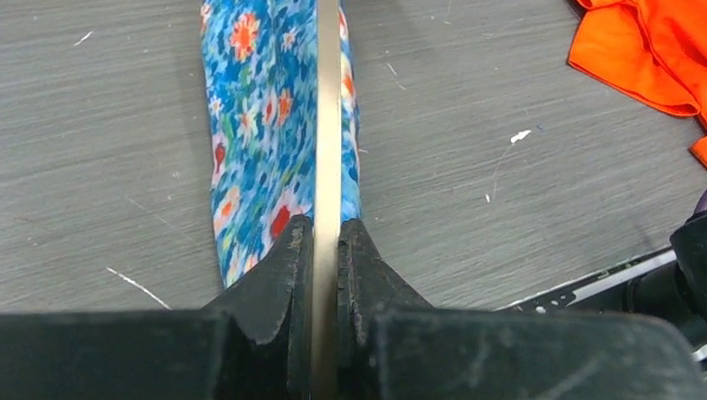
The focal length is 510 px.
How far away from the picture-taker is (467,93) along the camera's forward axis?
541 millimetres

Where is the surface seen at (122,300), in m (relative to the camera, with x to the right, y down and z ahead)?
(-0.172, 0.074, 0.373)

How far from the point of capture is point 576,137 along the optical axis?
1.769 feet

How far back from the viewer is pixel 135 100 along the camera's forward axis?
45.7cm

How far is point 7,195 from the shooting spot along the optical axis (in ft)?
1.287

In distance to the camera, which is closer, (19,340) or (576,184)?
(19,340)

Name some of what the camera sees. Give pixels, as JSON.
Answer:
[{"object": "skirt", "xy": [256, 103]}]

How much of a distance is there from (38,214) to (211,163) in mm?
141

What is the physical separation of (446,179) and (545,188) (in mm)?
100

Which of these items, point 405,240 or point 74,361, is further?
point 405,240

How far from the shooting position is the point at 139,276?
1.259ft

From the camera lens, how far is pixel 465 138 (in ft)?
1.676

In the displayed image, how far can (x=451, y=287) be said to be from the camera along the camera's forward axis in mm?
430

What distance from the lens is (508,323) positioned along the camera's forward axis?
0.036 m

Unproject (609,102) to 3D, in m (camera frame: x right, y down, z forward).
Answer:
(0.286, -0.110, 0.575)

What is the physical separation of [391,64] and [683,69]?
0.346 metres

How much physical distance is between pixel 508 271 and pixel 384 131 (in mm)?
172

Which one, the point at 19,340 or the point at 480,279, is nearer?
the point at 19,340
